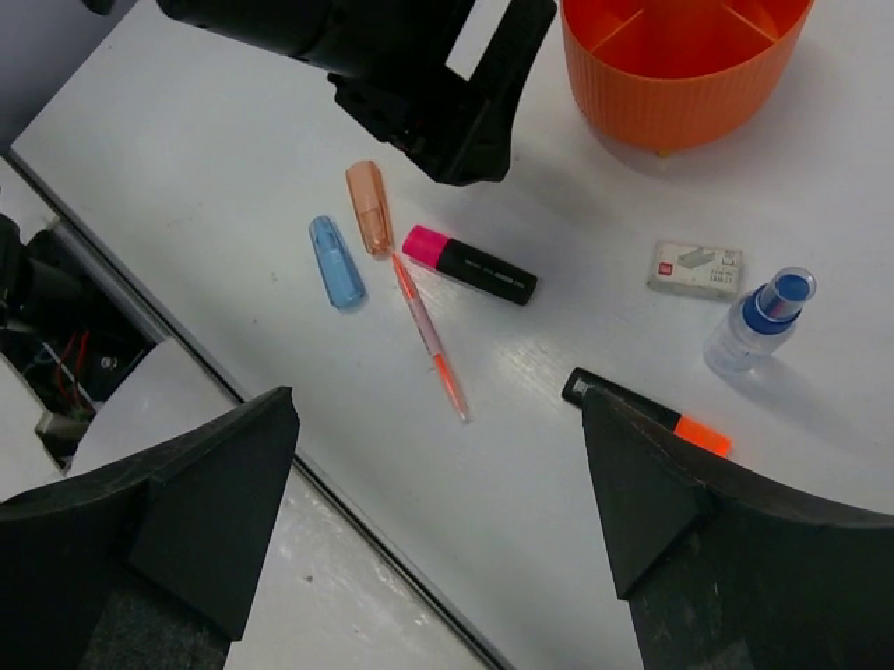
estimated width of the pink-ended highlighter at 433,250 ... 2.6 cm
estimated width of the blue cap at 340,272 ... 2.7 cm
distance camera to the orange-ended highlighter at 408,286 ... 42.1 cm
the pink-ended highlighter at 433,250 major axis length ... 10.5 cm
